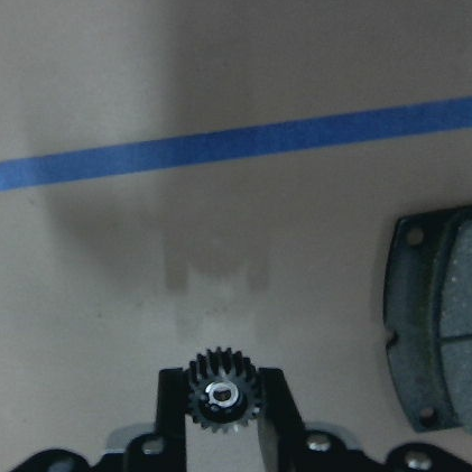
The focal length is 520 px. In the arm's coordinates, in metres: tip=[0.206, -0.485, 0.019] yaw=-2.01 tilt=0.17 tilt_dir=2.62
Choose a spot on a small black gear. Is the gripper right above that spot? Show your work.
Small black gear: at (223, 379)
Spot straight below the gripper: (220, 400)
Offset right in the image ≈ 0.000 m
Offset up in the image ≈ 0.013 m
Image right, in the arm's axes = (cos(yaw), sin(yaw)) = (cos(-2.01), sin(-2.01)) = (-0.425, -0.905)
Image up, in the arm's axes = (-sin(yaw), cos(yaw)) = (0.905, -0.425)
Move = offset right * image right + offset up * image up = 0.000 * (-0.425, -0.905) + 0.013 * (0.905, -0.425) = (0.012, -0.006) m
Target = tip + move = (0.206, -0.485) + (0.012, -0.006) = (0.218, -0.491) m
Distance to move = sqrt(0.012^2 + (-0.006)^2) = 0.013 m
Lined up (within 0.02 m)? 0.013 < 0.02, so yes
